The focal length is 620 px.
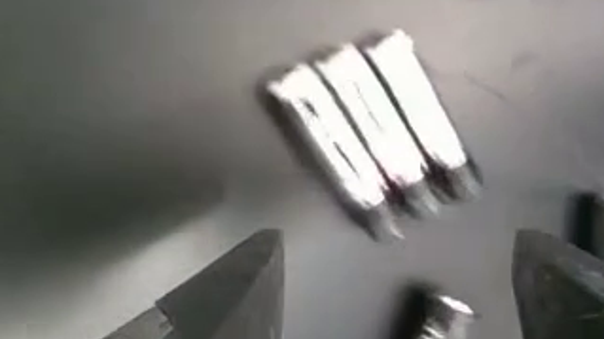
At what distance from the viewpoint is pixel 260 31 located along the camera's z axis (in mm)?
133

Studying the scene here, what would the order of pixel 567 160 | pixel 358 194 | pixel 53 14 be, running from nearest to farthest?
pixel 53 14
pixel 358 194
pixel 567 160

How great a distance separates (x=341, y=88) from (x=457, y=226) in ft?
0.17

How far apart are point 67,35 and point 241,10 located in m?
0.04

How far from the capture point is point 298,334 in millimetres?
149

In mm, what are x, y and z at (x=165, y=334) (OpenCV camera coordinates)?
(-15, 18, 70)

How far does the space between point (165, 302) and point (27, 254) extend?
0.06 metres

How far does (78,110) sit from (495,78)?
4.02 inches

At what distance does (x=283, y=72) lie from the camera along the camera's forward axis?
13.6 centimetres

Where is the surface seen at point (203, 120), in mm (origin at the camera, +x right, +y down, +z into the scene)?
(-21, -11, 131)

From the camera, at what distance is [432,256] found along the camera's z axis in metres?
0.16

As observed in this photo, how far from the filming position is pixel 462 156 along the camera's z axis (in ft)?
0.49

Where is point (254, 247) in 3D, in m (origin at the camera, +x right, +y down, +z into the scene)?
(-0.007, 0.012, 0.099)

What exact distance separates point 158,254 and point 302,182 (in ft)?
0.12

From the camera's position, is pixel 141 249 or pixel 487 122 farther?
pixel 487 122

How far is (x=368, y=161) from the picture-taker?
0.462 feet

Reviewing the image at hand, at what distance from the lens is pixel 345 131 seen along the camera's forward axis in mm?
138

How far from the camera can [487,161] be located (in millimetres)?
162

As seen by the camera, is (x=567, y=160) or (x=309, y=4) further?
(x=567, y=160)

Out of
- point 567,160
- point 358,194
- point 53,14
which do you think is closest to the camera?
point 53,14

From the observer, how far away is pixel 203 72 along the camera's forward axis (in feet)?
0.43

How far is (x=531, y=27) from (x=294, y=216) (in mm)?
82

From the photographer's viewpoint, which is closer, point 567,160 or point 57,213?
point 57,213
